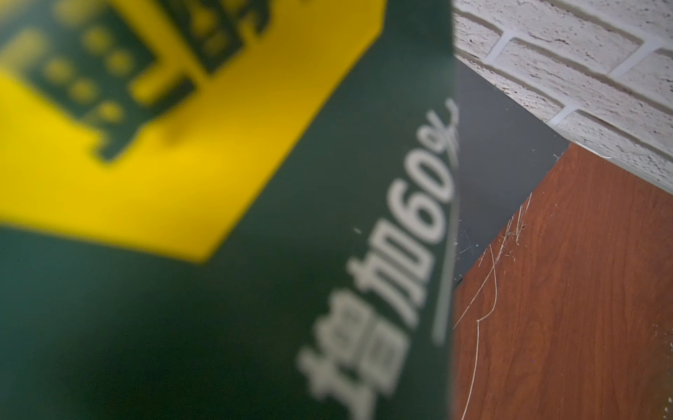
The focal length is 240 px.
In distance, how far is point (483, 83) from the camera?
331 millimetres

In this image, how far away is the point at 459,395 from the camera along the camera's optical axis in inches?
8.42

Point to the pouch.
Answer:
(218, 291)

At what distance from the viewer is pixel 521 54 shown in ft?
1.176

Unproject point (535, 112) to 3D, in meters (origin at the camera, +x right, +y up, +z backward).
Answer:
(0.357, 0.148, -0.399)

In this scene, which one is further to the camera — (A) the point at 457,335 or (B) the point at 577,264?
(B) the point at 577,264

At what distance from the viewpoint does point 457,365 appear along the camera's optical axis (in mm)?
224

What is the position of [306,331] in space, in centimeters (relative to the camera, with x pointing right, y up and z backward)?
(-0.4, -2.5, -5.0)

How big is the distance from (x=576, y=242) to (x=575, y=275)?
43 millimetres

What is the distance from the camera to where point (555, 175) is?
33.3 cm

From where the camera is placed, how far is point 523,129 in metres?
0.299

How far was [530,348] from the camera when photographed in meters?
0.236

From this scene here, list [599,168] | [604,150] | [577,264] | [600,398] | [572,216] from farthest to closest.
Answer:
[604,150]
[599,168]
[572,216]
[577,264]
[600,398]

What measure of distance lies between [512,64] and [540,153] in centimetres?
17.9

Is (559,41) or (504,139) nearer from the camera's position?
(504,139)

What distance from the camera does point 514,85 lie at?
0.391 metres

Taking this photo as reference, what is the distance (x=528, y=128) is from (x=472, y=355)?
266 mm

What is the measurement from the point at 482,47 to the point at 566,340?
1.296 feet
